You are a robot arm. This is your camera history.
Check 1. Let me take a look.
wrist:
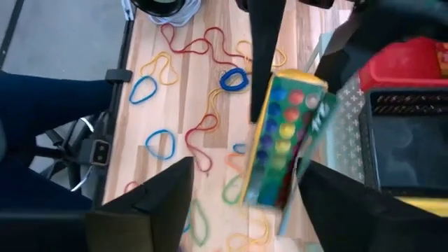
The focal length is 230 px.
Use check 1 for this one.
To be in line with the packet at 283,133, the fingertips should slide 2 cm to the right.
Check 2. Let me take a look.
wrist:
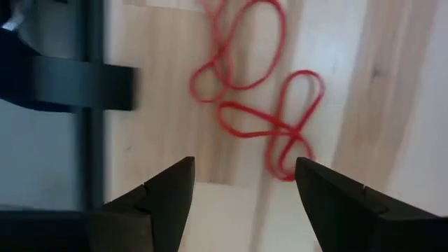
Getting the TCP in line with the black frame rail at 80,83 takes 9 cm to the left and 3 cm up.
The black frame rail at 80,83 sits 13 cm from the camera.
